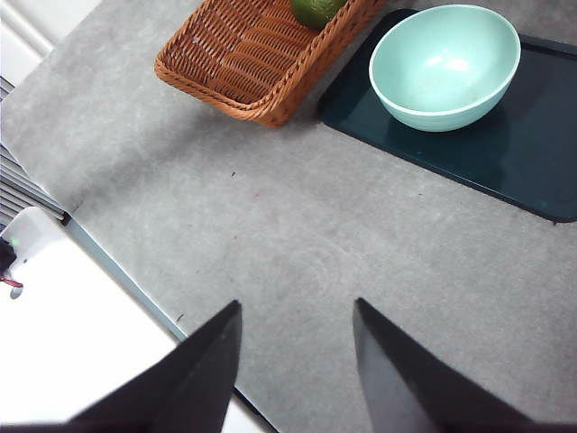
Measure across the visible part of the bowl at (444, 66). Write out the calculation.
Real span ~ 12.1 cm
Opposite edges: (386, 107), (508, 21)
Span in pixels = sqrt((508 - 386)**2 + (107 - 21)**2) = 149 px
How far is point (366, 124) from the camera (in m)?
0.41
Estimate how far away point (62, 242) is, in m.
0.48
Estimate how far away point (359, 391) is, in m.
0.31
